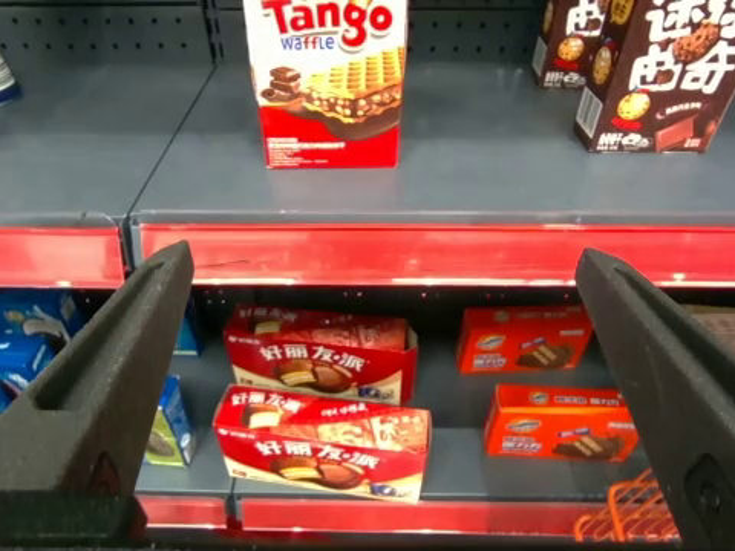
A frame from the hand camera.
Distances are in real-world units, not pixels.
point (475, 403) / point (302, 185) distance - 45.8 cm
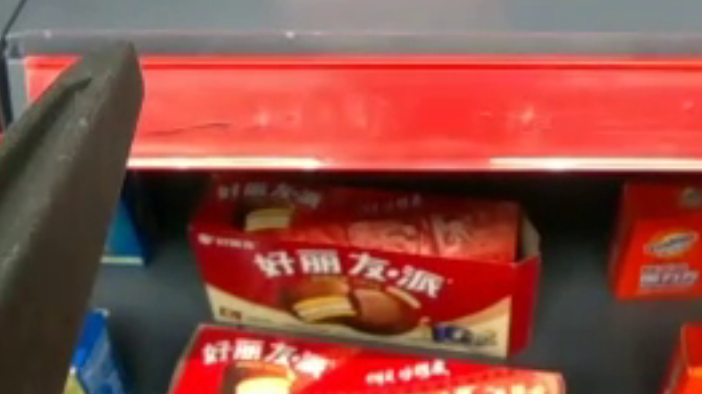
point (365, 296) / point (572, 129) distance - 36.9 cm
